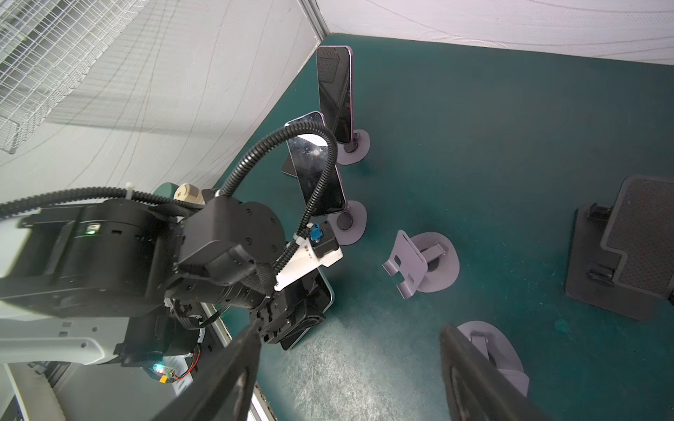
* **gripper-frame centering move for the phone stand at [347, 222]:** right 1 mm, down 140 mm
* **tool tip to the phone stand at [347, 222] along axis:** 313 mm
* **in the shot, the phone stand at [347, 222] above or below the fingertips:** above
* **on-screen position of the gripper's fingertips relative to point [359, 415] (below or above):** above
